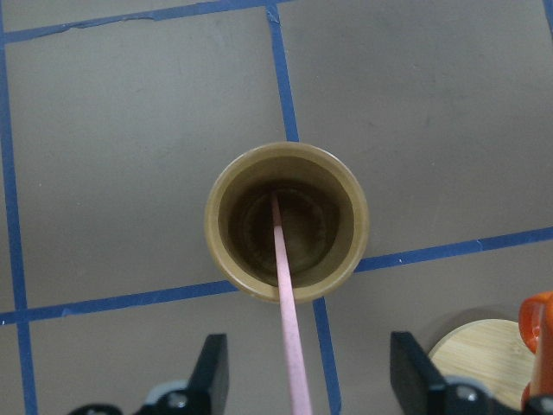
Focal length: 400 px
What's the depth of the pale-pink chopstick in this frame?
5.6 inches.
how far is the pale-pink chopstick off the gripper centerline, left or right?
Left 0.2 inches.
